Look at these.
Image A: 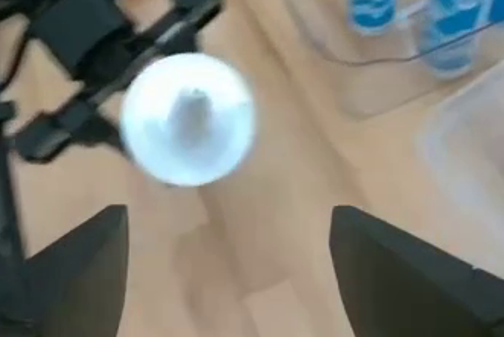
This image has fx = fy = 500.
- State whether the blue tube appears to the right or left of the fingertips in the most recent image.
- Right
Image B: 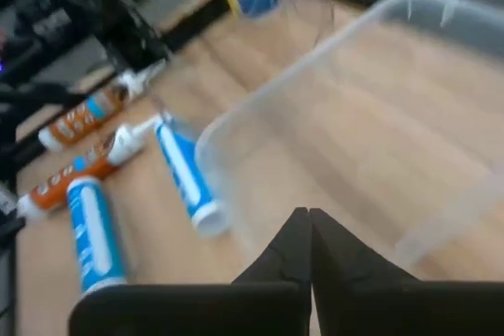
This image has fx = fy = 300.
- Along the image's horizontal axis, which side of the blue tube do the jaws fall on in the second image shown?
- Right
